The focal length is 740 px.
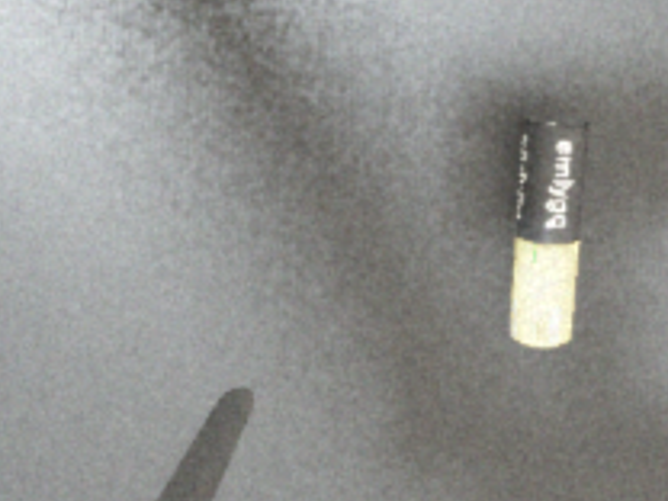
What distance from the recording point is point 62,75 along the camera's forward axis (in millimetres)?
209

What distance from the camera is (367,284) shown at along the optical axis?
0.735ft

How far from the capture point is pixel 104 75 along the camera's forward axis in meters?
0.21

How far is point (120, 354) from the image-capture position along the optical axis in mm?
234

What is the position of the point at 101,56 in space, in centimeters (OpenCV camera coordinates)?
(-5.5, -4.9, 20.7)

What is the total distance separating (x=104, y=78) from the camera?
0.684 ft

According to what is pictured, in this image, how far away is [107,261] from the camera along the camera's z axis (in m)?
0.23

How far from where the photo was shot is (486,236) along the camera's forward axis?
8.56 inches

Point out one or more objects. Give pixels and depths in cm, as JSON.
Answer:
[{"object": "battery", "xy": [547, 229], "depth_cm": 19.7}]

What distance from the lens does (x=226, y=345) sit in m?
0.23
